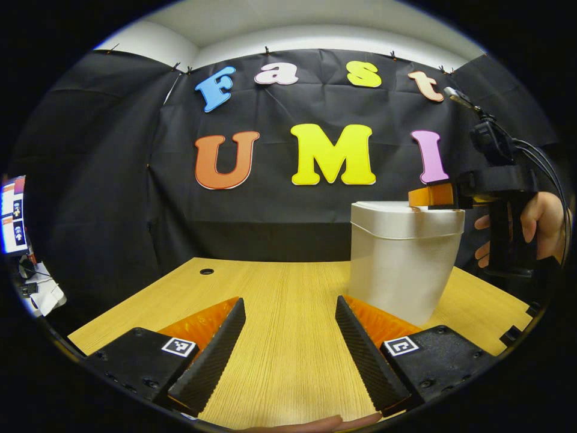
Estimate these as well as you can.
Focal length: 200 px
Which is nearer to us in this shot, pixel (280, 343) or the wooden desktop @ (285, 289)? That's pixel (280, 343).
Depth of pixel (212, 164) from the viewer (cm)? Estimated at 72.7 cm.
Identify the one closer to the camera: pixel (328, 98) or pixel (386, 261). Closer: pixel (386, 261)
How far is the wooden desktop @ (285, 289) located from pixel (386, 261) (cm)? That's roughly 32.7 cm.
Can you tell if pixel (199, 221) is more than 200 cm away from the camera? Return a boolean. false
